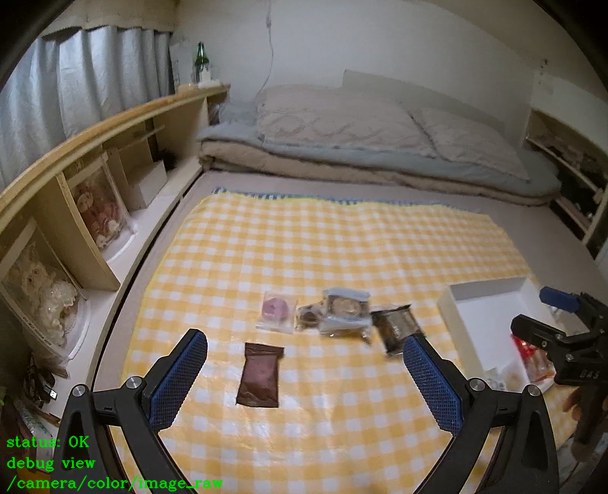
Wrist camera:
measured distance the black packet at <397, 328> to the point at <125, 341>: 20.3 inches
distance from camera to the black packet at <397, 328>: 14.8 inches
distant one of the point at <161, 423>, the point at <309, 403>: The point at <309, 403>
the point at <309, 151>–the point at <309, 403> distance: 29.9 inches
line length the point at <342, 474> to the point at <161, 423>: 12.3 inches
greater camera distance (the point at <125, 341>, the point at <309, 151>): The point at <309, 151>
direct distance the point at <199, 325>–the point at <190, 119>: 32.4 inches
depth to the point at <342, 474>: 9.6 inches
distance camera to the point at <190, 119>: 31.1 inches
